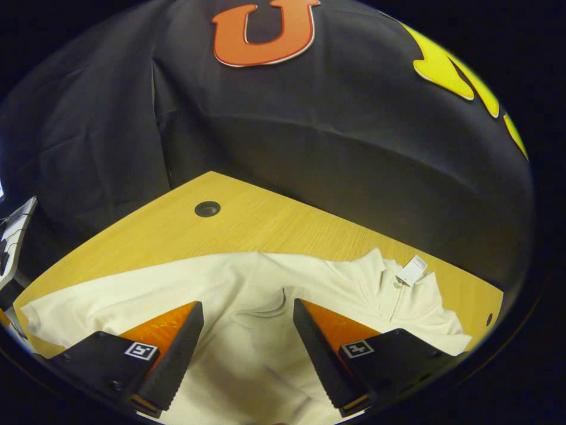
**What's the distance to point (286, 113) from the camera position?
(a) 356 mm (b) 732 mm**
(a) 356 mm

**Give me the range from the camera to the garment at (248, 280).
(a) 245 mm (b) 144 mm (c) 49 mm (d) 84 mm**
(a) 245 mm

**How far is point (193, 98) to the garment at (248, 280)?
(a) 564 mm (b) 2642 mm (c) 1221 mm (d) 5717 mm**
(a) 564 mm

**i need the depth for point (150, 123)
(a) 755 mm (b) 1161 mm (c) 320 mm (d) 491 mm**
(d) 491 mm

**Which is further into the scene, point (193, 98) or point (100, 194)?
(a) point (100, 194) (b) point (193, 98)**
(a) point (100, 194)

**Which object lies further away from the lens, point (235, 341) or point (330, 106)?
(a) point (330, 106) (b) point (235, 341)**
(a) point (330, 106)

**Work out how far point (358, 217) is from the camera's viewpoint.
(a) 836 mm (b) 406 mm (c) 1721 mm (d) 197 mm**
(b) 406 mm

